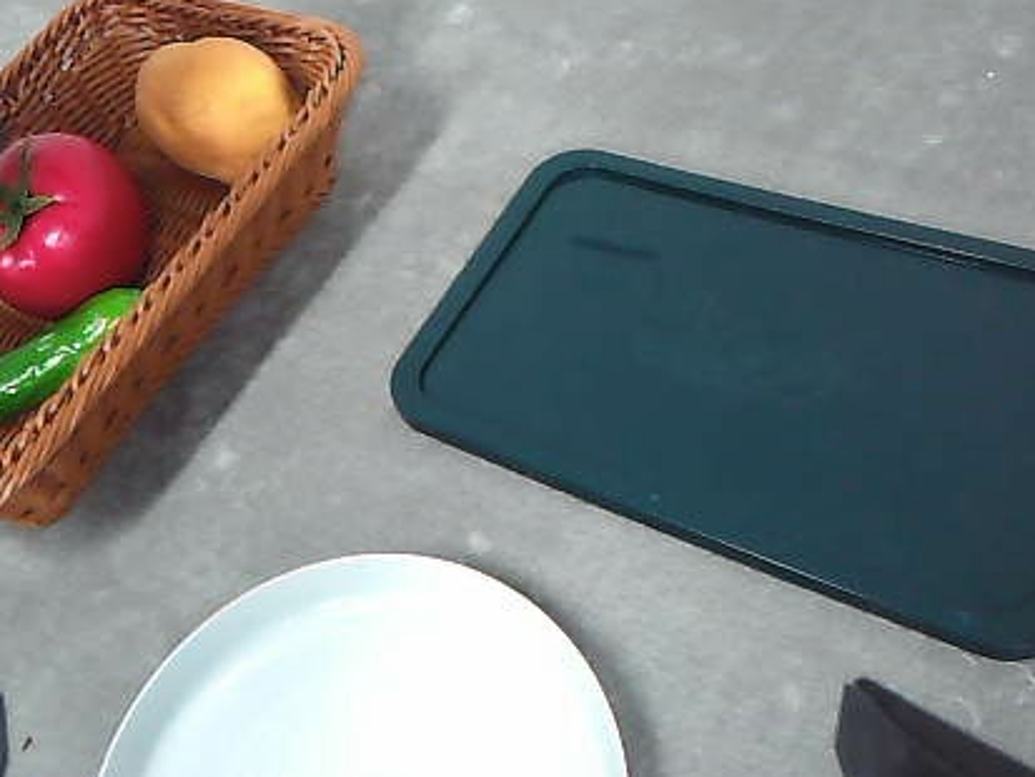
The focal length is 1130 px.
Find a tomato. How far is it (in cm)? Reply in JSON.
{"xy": [58, 219], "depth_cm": 49.5}
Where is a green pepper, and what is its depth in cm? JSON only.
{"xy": [13, 382], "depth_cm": 49.0}
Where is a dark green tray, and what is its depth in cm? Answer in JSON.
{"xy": [898, 414], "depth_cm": 41.4}
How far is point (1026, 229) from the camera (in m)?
0.450
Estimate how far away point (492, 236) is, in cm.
51.1
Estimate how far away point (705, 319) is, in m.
0.459
